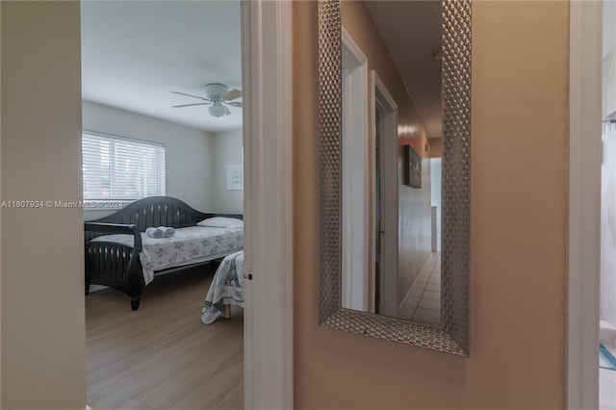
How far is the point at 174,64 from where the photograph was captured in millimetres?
2760

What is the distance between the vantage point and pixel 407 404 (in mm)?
792

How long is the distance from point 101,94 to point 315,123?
379 centimetres

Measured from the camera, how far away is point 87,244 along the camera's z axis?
343 centimetres

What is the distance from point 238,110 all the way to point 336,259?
3.88 meters

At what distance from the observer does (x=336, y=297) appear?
867mm

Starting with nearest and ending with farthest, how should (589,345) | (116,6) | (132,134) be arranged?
(589,345)
(116,6)
(132,134)

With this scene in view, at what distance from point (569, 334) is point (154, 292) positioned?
395 cm

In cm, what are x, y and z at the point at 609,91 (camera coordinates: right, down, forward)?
(191, -72, 188)

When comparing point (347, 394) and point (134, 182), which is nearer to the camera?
point (347, 394)

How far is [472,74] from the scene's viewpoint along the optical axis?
0.70 m

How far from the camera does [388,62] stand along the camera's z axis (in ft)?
2.80

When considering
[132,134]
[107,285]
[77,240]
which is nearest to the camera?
[77,240]

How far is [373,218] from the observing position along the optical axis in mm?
878

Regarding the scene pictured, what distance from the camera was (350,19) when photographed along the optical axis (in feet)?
2.78

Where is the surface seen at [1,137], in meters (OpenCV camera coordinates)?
(-1.25, -0.28, 1.21)

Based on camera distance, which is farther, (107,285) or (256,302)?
(107,285)

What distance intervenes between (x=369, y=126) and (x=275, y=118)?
28 cm

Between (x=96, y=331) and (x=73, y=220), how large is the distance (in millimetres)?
1581

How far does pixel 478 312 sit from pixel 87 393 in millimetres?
2151

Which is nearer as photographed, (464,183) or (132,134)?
(464,183)

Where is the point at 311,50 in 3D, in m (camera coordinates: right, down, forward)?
(0.01, -0.47, 0.90)

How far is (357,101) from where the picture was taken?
2.85 ft
